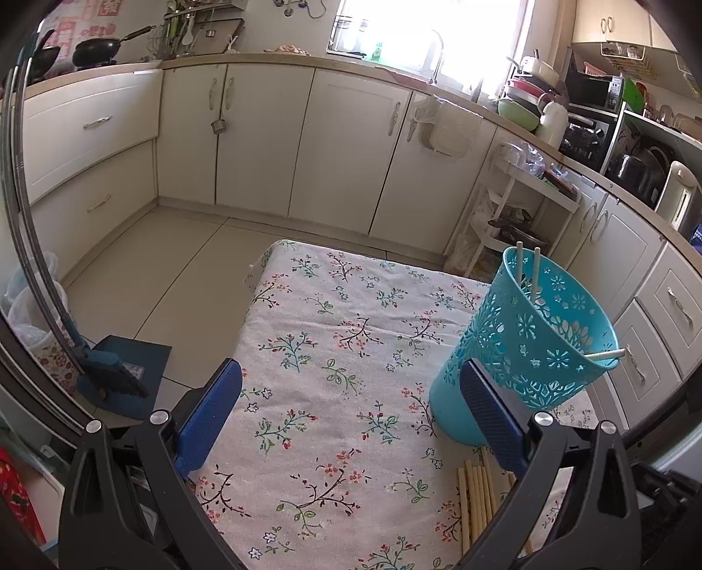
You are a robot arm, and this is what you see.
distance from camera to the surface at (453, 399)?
206 millimetres
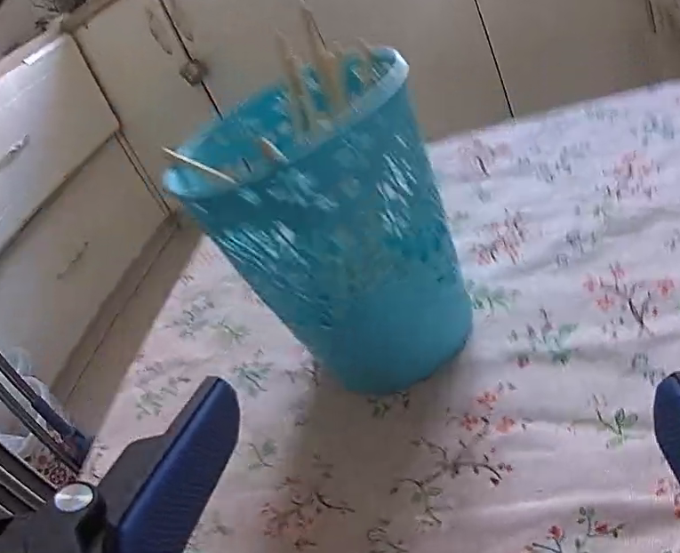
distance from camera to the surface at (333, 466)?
285 millimetres
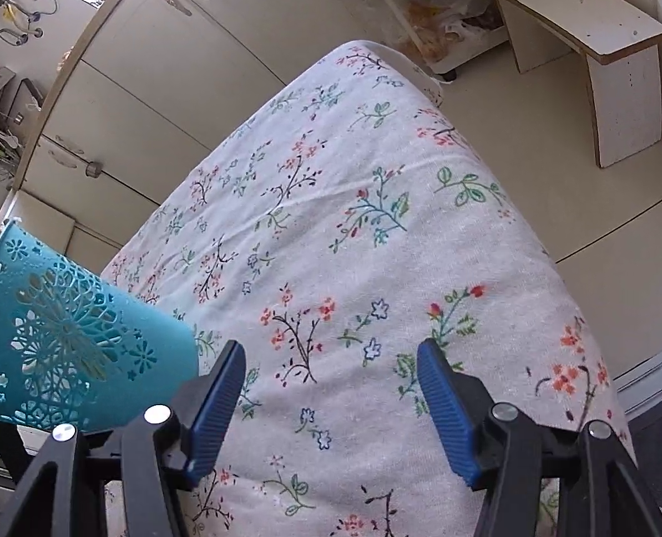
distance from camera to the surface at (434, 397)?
96 millimetres
